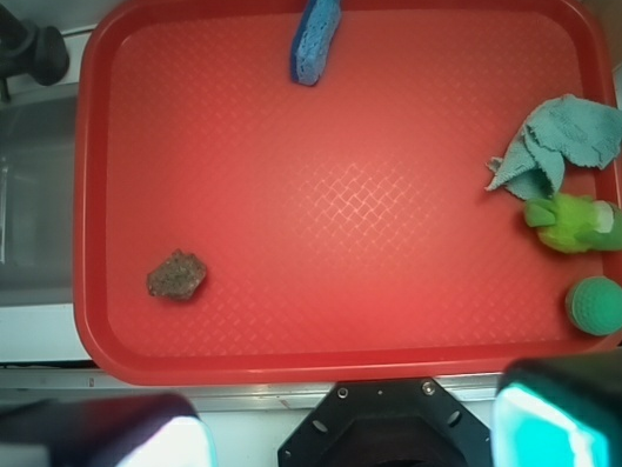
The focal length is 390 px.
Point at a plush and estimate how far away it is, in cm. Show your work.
Location: (575, 222)
Edges: (575, 197), (575, 253)
Size in pixels = 253 - 197 = 56 px
Real size: about 3.9 cm
Distance from the camera = focal length * real size / size in pixels = 390 * 3.9 / 56 = 27.2 cm
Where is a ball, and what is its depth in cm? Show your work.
Location: (597, 305)
Edges: (592, 277), (604, 335)
Size in pixels = sqrt((604 - 592)^2 + (335 - 277)^2) = 59 px
Real size: about 4.1 cm
Distance from the camera = focal length * real size / size in pixels = 390 * 4.1 / 59 = 27.1 cm
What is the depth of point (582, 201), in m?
0.262
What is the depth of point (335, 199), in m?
0.286
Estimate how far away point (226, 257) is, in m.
0.281
